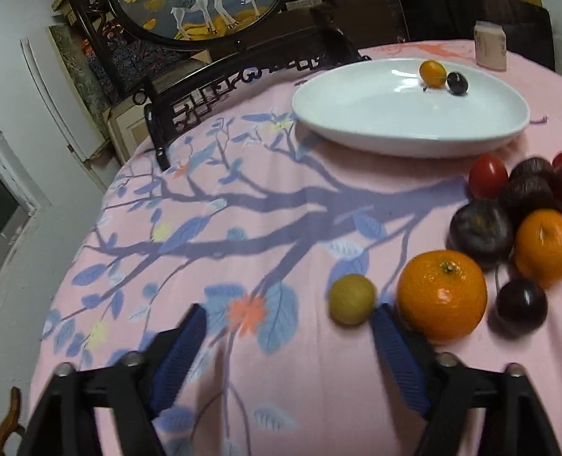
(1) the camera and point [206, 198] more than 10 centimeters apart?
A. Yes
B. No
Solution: A.
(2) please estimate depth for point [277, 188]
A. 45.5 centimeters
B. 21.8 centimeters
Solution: B.
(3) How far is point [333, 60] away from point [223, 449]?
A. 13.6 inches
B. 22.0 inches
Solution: B.
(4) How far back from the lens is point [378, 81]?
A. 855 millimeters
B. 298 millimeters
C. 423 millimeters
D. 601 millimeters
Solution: B.
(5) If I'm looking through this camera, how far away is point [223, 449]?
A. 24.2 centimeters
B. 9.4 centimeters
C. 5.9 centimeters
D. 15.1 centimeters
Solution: B.
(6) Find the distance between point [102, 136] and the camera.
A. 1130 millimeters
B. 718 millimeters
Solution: A.
